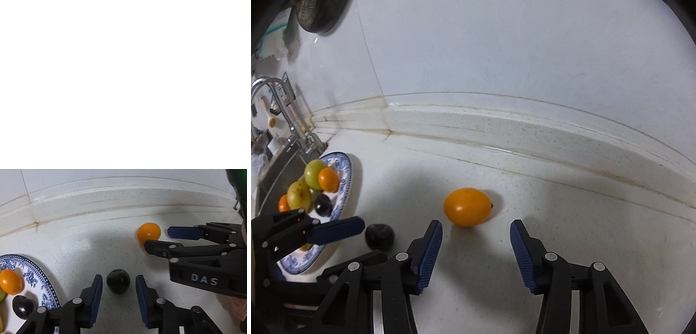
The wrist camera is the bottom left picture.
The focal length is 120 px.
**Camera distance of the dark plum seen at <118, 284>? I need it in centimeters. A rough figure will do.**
12 cm.

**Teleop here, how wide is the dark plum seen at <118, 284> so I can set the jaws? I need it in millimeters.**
25 mm.

